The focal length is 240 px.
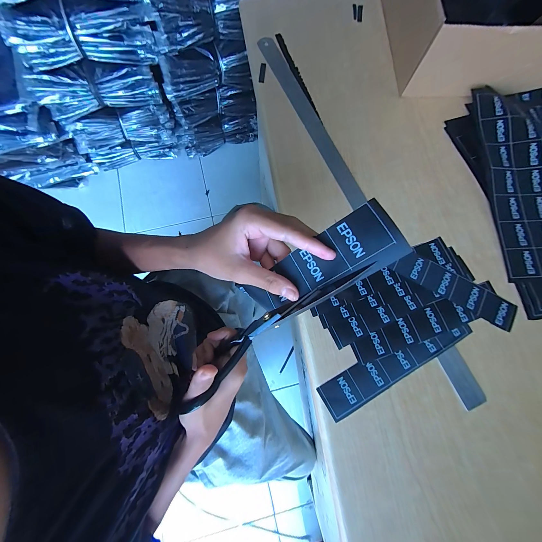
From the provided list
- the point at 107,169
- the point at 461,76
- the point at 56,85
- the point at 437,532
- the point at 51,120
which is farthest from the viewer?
the point at 107,169

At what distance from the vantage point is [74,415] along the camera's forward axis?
169mm

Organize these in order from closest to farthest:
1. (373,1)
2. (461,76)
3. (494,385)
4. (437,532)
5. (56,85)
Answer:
(437,532), (494,385), (461,76), (373,1), (56,85)

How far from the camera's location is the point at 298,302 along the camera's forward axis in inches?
9.13

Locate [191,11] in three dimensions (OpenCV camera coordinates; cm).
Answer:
(-22.7, -74.2, 70.0)

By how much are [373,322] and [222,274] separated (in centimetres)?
20.7

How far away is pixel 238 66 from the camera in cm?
87.3

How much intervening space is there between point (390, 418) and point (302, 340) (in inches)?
5.24

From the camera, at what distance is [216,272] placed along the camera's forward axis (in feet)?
0.77

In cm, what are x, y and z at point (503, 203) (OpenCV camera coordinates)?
(33.6, -9.7, 35.3)

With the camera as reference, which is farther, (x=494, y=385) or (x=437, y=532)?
(x=494, y=385)

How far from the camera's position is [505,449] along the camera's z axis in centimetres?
28.2

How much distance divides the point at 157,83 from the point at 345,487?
1.21m

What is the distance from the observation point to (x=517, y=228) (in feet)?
1.13

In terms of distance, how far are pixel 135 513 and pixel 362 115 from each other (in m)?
0.55

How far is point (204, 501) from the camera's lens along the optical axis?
0.93m

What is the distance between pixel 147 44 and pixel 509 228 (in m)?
1.06

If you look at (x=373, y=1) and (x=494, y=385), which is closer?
(x=494, y=385)

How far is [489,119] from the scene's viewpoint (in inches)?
14.47

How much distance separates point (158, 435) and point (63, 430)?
10.6 centimetres

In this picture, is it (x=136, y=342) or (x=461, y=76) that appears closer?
(x=136, y=342)

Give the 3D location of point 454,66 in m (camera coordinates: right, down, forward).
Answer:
(0.263, -0.293, 0.351)

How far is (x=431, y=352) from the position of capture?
307 mm
